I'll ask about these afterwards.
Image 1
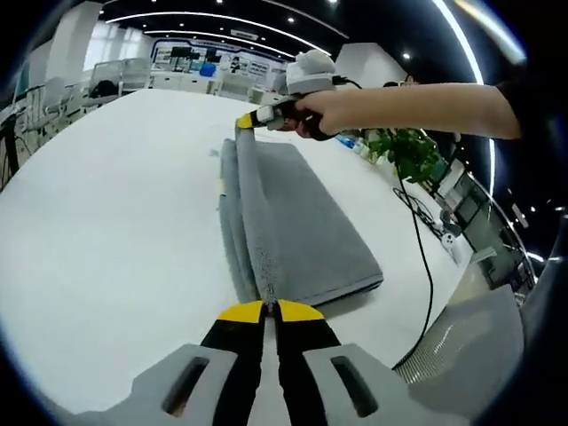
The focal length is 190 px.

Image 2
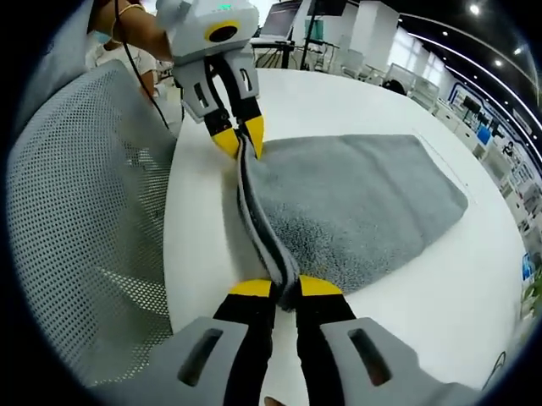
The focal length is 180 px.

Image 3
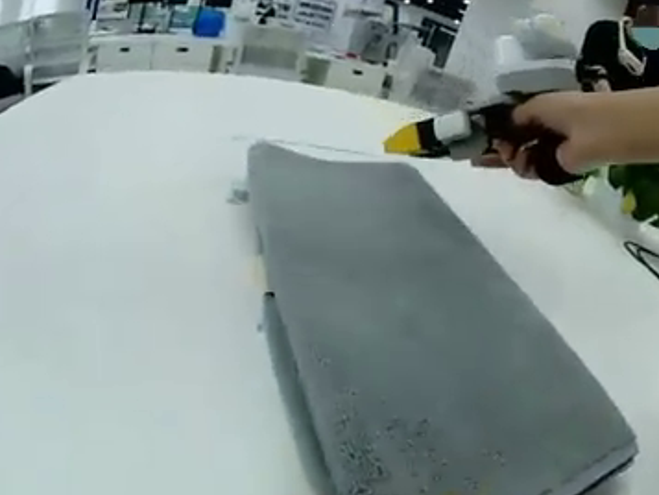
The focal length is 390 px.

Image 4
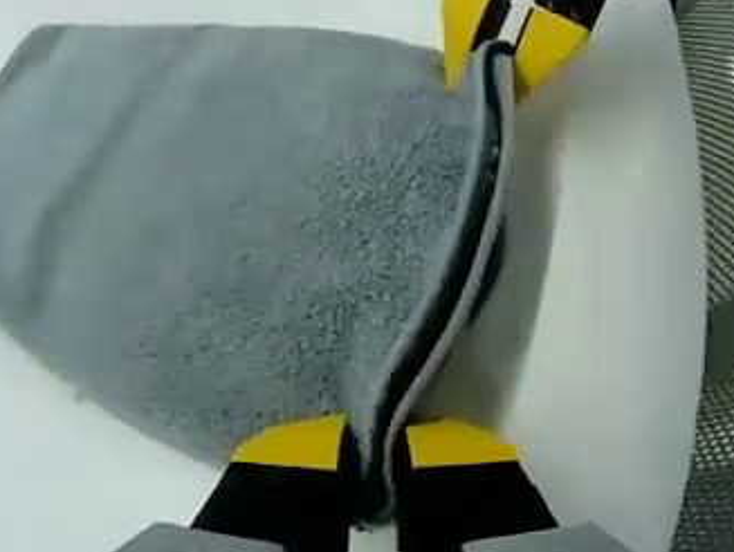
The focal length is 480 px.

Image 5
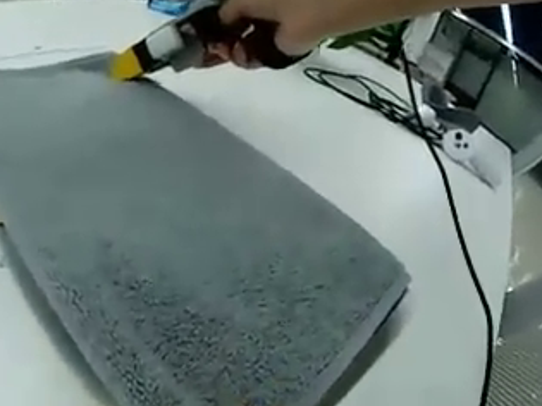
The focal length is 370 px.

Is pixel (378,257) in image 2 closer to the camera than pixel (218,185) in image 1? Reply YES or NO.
YES.

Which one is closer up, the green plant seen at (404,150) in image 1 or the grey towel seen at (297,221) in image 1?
The grey towel.

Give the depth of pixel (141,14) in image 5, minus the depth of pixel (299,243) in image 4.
60.8 centimeters.

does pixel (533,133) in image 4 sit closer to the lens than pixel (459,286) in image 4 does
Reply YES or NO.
NO.

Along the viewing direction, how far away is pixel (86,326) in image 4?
15.8 centimeters.

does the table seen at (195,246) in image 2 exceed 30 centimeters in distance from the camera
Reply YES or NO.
NO.

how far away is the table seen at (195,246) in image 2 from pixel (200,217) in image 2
2.9 centimeters.

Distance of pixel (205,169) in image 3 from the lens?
36.7 centimeters.

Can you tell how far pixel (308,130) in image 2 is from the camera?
26.5 centimeters.

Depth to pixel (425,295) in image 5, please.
24.3 centimeters.

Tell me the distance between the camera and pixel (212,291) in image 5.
14.9 centimeters.

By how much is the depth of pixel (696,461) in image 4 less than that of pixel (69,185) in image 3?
18.2 centimeters.

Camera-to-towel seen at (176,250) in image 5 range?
16.1 centimeters.

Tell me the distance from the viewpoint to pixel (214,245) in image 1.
17.4 centimeters.

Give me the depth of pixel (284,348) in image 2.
9.4 centimeters.

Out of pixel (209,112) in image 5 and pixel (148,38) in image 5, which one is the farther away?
Pixel (209,112) in image 5.

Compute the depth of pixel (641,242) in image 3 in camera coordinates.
68.0 centimeters.

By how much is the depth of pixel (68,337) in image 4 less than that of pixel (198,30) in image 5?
10.6 centimeters.

